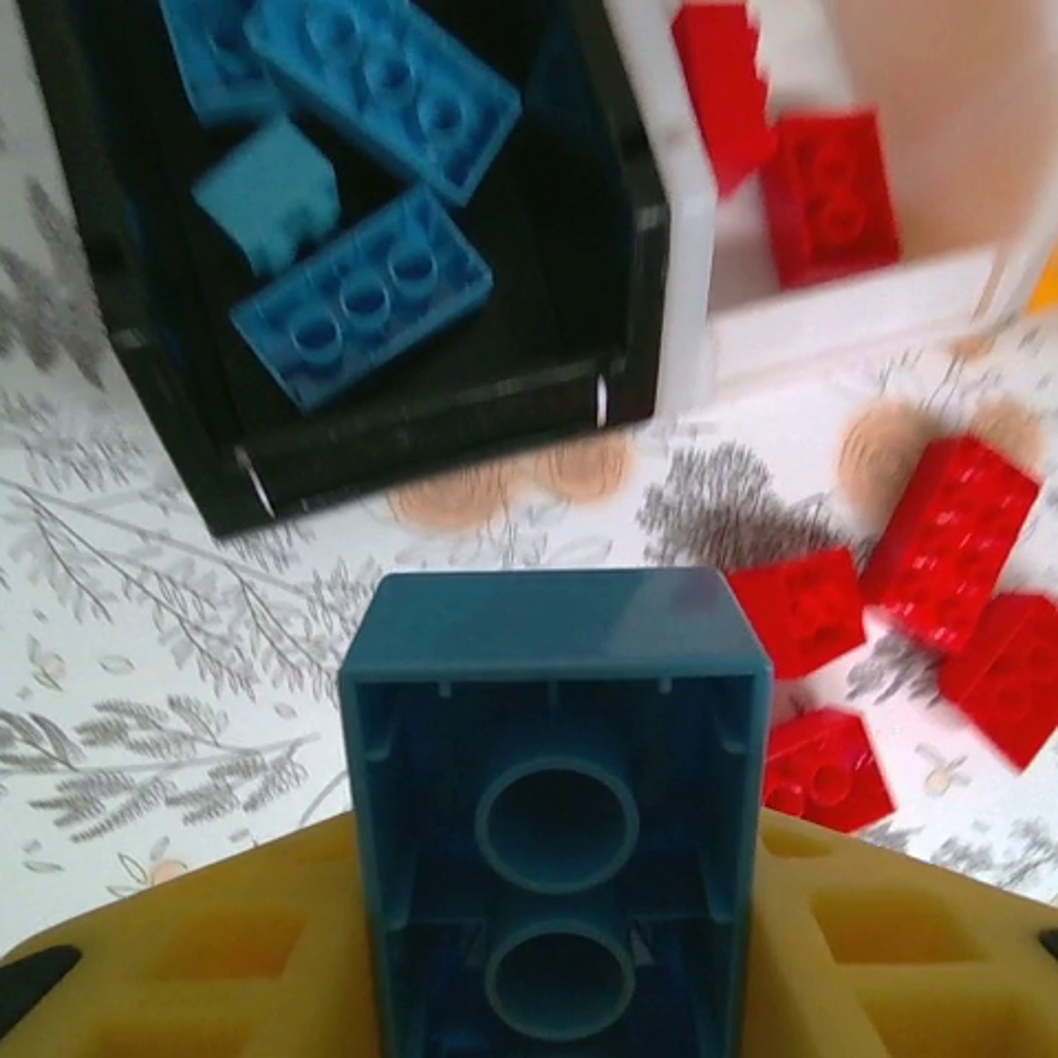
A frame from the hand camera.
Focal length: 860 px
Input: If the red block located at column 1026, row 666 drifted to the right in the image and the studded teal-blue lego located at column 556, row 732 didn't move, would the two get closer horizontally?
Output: No
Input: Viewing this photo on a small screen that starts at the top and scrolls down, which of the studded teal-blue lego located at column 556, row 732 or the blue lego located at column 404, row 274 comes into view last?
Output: The studded teal-blue lego
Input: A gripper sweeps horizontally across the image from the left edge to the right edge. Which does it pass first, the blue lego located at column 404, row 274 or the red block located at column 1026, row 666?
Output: The blue lego
